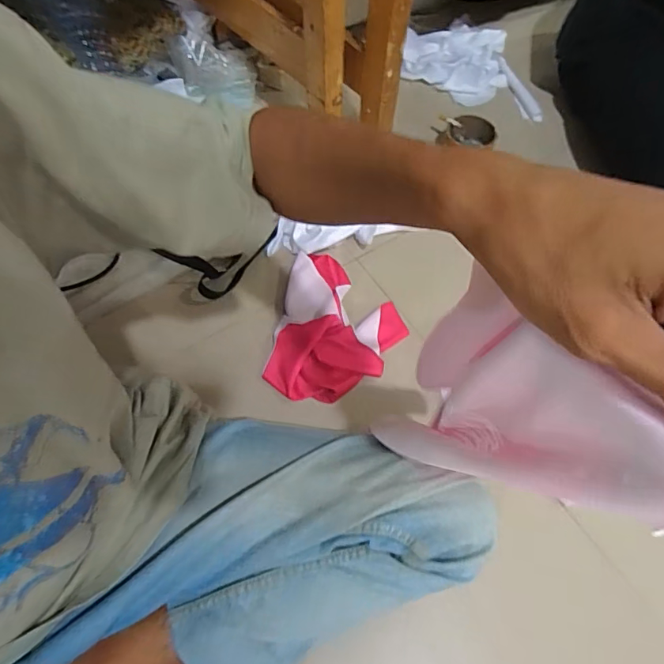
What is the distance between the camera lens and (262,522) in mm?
446

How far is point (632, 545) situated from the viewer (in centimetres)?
52.2

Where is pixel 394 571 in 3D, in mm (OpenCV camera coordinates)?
(57, 219, 439)

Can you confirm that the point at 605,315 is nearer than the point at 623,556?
Yes

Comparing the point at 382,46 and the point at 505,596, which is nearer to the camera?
the point at 505,596

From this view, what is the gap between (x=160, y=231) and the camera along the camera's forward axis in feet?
0.970

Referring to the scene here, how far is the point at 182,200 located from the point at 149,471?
27.4 centimetres

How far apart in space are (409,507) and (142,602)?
24.7cm

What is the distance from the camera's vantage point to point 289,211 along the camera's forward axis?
356 mm

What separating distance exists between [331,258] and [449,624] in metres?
0.480

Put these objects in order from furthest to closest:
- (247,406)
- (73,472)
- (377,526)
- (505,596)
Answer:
1. (247,406)
2. (505,596)
3. (377,526)
4. (73,472)

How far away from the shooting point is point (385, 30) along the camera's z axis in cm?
61.2

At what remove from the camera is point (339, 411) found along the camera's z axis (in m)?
0.604

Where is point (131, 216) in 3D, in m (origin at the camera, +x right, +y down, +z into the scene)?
(-0.117, -0.067, 0.281)

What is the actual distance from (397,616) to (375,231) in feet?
1.622

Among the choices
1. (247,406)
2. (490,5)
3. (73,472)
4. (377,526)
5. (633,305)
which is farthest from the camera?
(490,5)

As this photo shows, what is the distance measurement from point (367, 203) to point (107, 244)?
18.1cm

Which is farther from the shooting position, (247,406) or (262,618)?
(247,406)

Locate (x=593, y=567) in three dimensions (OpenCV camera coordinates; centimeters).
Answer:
(28.2, 25.4, 51.8)

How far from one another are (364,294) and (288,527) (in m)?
0.357

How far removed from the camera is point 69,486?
336mm

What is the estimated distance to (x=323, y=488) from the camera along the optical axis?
0.461 m

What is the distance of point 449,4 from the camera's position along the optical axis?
0.945 metres
